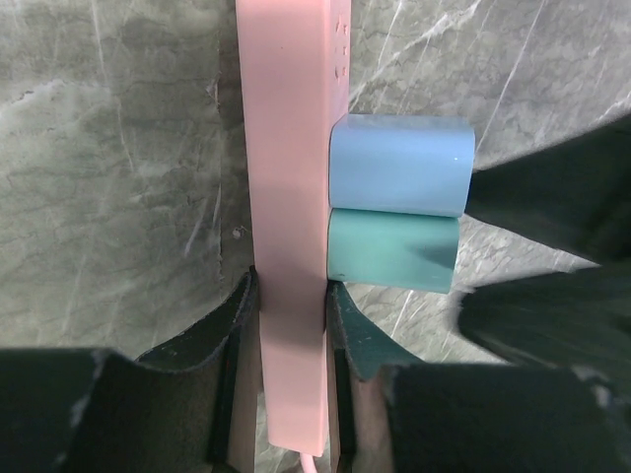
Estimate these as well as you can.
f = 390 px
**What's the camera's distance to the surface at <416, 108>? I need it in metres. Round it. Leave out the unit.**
0.20

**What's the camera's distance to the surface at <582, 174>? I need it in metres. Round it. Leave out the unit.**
0.15

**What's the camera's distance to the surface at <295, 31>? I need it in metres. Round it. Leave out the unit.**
0.10

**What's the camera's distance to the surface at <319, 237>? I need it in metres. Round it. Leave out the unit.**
0.13

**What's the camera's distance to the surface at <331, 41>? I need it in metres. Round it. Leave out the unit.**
0.11

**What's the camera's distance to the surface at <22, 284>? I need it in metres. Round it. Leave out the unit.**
0.12

